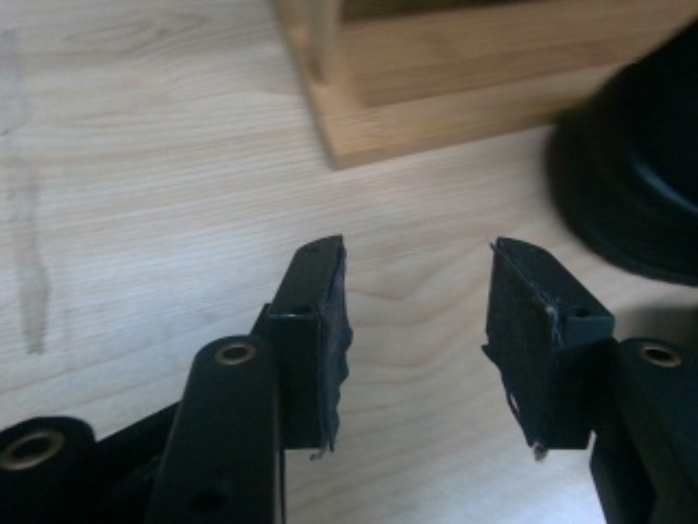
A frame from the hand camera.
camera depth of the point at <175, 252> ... 18 cm
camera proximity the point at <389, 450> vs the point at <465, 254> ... the point at <389, 450>
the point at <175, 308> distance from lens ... 17 cm
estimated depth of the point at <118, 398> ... 15 cm
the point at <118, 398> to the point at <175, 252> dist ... 5 cm
